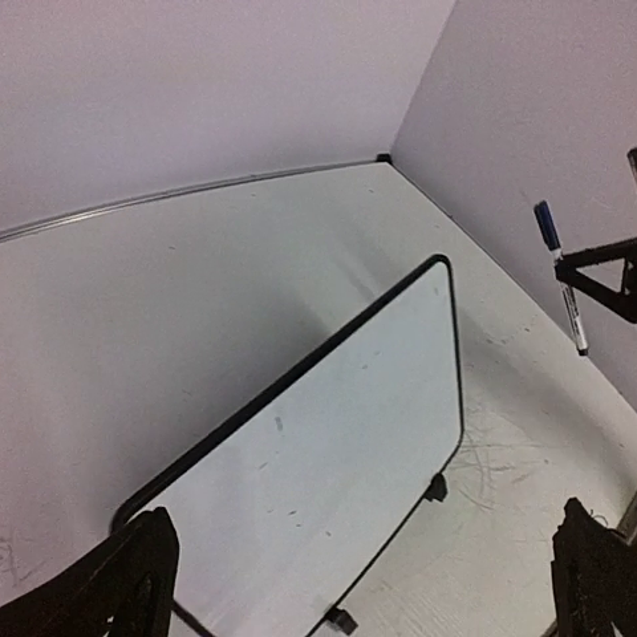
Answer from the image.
Question: Seen from the wrist camera, if a straight sideways move brings the gripper against the marker at (566,288), which side of the marker at (566,288), left or right, gets touched?
Answer: Left

Question: If this photo were mirrored horizontally, on which side of the gripper would the marker at (566,288) appear, right or left?
Answer: Left

